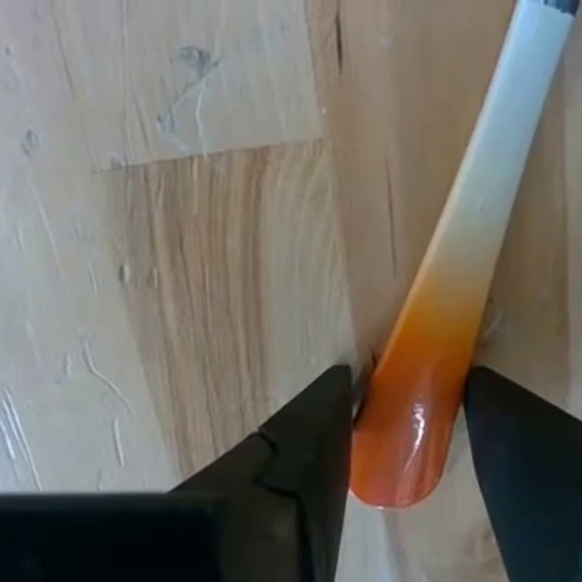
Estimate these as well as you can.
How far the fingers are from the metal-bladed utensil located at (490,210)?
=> 4.8 cm
